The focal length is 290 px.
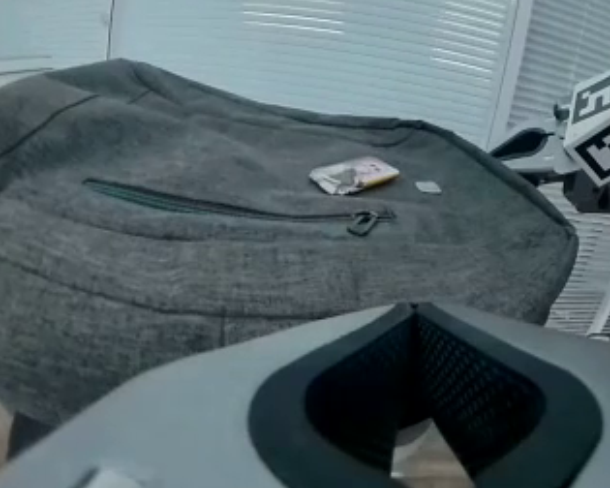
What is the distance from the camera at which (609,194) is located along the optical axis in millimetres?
205

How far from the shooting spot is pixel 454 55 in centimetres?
48.8

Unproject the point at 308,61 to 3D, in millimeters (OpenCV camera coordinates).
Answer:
(-15, -410, 598)

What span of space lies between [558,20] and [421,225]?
69.1 centimetres

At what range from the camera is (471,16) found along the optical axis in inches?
16.90

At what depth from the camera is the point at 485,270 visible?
5.26 inches

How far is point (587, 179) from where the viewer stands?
185mm

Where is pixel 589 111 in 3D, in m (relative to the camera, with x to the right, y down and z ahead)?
(0.240, -0.105, 0.152)

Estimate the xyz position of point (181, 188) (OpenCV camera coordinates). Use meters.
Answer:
(-0.068, -0.027, 0.164)

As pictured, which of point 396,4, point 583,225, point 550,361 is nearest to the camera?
point 550,361

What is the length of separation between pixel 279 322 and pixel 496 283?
0.10 meters

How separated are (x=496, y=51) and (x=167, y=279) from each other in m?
0.71

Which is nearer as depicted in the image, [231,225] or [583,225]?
[231,225]

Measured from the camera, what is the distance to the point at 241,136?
0.29 metres

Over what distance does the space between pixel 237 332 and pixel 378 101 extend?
24.69 inches

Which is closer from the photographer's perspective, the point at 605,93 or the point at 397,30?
the point at 605,93

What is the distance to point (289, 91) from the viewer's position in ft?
2.13

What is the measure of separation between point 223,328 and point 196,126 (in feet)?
0.62

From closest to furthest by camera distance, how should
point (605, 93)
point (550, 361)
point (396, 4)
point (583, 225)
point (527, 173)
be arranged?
point (550, 361), point (605, 93), point (527, 173), point (396, 4), point (583, 225)

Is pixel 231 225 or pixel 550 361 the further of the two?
pixel 231 225

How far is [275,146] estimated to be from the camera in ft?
0.92

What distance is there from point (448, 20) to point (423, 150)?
42.8 centimetres

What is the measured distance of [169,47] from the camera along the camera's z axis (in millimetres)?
682
